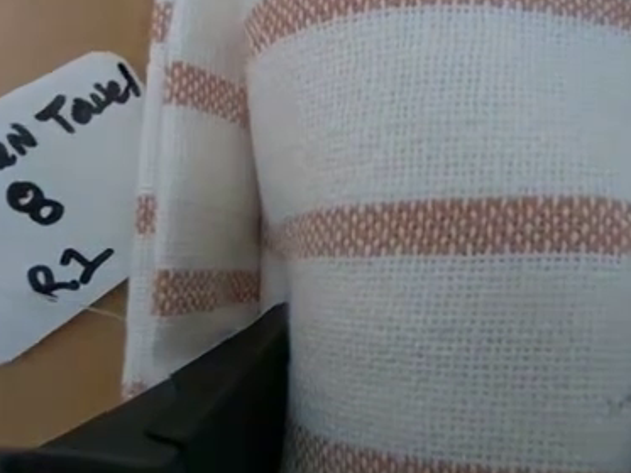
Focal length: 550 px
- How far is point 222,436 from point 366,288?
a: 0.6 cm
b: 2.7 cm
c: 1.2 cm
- b: 2.7 cm
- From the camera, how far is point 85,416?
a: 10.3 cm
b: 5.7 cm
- a: 10.3 cm
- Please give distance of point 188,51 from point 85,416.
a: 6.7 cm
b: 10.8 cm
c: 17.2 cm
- a: 6.7 cm
